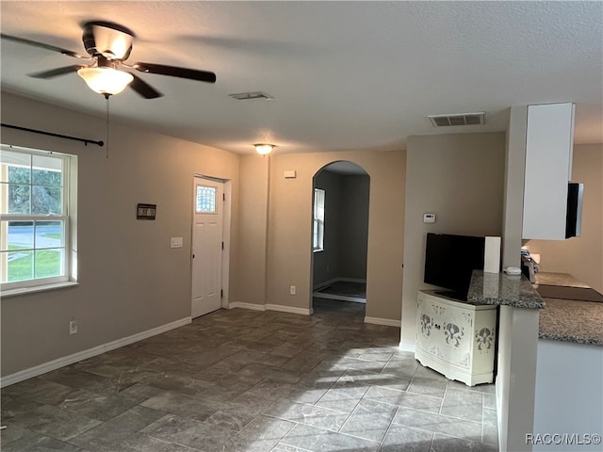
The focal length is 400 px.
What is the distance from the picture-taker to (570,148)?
3084mm

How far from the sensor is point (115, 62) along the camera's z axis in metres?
2.09

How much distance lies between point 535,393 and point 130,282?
395 centimetres

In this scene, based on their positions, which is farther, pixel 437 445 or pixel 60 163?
pixel 60 163

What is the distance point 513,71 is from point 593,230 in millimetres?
3105

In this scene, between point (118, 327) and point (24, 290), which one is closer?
point (24, 290)

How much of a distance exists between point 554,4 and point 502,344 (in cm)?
223

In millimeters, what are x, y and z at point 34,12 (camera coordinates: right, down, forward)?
(-1257, -1004, 1872)

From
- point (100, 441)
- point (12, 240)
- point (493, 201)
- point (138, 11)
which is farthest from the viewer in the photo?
point (493, 201)

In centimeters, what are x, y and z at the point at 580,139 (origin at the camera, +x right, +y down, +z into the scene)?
(305, -94, 435)

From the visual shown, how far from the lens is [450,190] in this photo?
434 cm

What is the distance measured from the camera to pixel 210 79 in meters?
2.01

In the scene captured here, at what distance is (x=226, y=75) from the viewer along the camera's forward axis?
2666 mm

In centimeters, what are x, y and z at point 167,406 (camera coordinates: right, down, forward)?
(-103, 138, 305)

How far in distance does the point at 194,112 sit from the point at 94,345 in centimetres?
256

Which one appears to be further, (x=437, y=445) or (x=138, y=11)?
(x=437, y=445)

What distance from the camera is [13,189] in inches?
135

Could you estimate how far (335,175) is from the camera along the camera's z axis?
8.91m

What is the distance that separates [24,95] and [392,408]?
3.95 m

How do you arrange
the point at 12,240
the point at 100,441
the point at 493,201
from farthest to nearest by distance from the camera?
the point at 493,201, the point at 12,240, the point at 100,441

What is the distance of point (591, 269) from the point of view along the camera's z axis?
15.0 feet

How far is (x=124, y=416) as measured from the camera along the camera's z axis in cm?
289

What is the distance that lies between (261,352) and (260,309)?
1934mm
